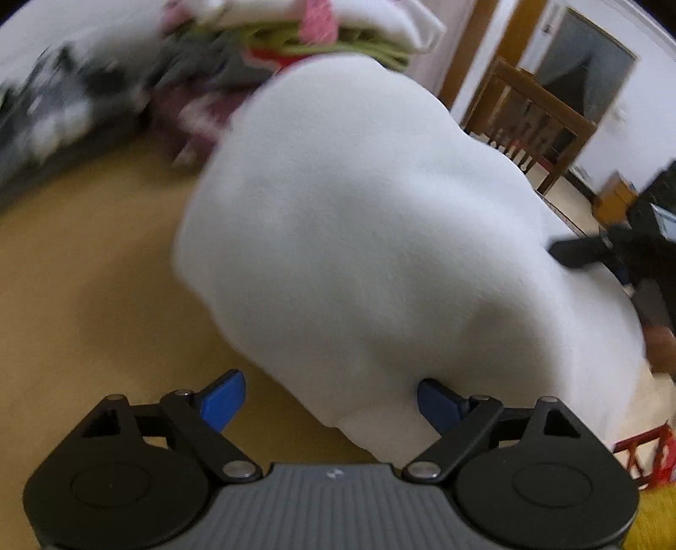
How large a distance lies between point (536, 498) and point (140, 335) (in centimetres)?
21.9

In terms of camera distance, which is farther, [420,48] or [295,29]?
[420,48]

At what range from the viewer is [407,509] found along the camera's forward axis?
0.150 ft

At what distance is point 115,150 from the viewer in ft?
0.91

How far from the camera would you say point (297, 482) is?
0.06 metres

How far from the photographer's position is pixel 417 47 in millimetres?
274

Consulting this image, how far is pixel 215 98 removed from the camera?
239mm

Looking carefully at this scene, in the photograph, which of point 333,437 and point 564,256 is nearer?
point 564,256

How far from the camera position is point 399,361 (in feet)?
0.41

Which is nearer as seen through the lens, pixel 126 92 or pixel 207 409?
pixel 207 409

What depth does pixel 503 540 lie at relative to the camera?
0.116 feet

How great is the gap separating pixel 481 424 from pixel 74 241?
0.31 meters

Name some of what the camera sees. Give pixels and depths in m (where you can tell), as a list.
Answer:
- white garment (359, 237)
- woven mat (85, 305): 0.177 m

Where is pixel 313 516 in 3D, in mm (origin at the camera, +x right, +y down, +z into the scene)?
(-4, 38, 45)

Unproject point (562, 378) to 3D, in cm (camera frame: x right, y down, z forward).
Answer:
(9.3, 3.4, 10.2)

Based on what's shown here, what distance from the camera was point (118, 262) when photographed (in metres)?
0.20

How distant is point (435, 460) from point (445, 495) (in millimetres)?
12

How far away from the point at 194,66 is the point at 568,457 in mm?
399
